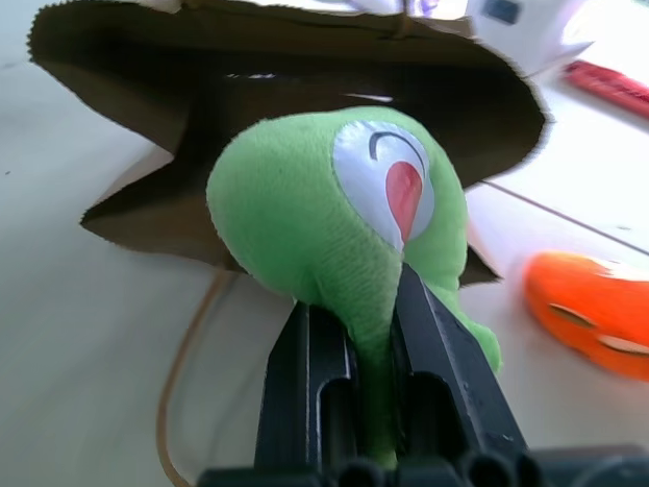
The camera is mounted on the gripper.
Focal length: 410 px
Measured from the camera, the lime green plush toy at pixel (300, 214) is 6.7 cm away.
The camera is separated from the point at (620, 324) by 18.9 cm.
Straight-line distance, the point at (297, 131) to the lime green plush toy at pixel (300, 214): 1.6 cm.
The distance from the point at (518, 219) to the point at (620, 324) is 10.6 cm.
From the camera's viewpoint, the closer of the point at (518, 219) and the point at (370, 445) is the point at (370, 445).
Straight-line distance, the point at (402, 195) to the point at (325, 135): 2.0 cm.
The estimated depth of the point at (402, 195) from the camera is 8.2 cm.
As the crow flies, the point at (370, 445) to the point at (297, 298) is 2.7 cm.
